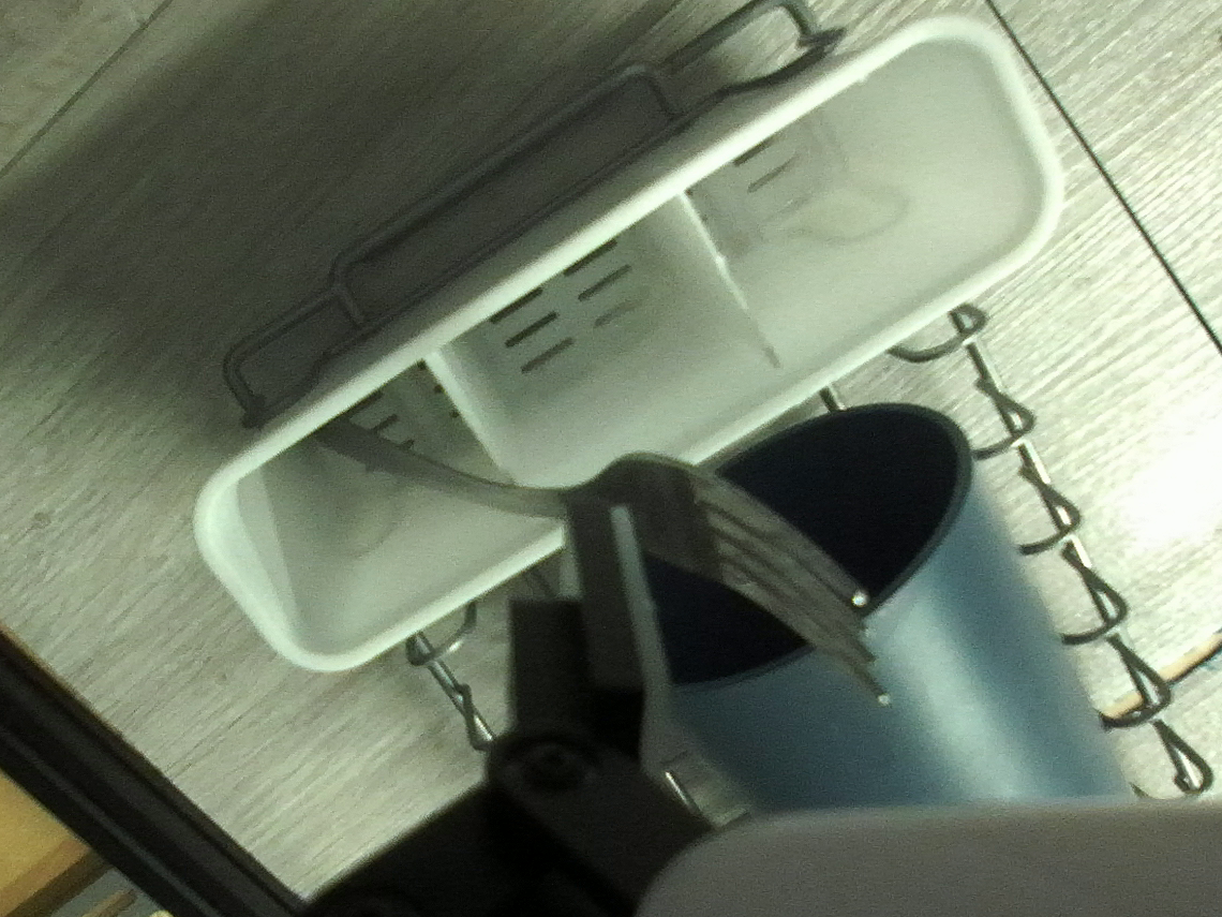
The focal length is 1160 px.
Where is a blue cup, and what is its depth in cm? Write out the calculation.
Position in the image: (982, 730)
Edge pixels: (696, 737), (1027, 581)
Apparent size = √((1027 − 696)² + (737 − 581)²) = 366 px
Real size ≈ 7.4 cm
Distance = focal length × real size ÷ apparent size = 1160 × 7.4 ÷ 366 = 23.5 cm
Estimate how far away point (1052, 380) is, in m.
0.31
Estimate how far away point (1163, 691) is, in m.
0.34
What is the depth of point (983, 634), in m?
0.23
